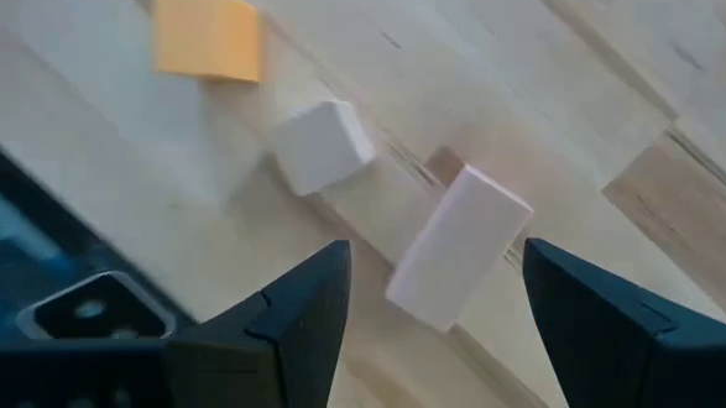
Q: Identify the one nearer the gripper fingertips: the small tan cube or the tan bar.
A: The tan bar, it's closer.
